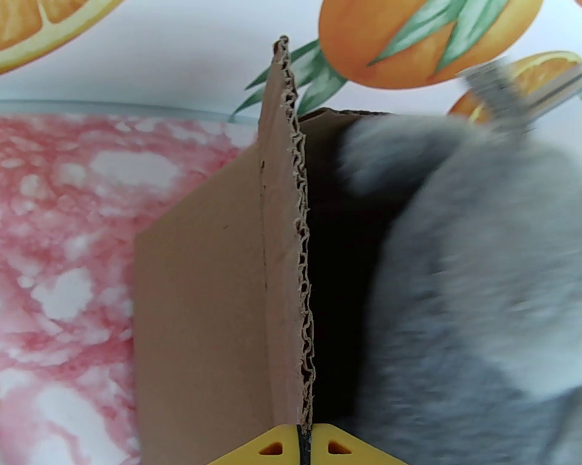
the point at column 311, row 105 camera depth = 481 millimetres.
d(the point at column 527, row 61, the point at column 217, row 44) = 414 millimetres.
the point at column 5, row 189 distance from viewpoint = 273 millimetres.
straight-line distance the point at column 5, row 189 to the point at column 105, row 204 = 96 millimetres.
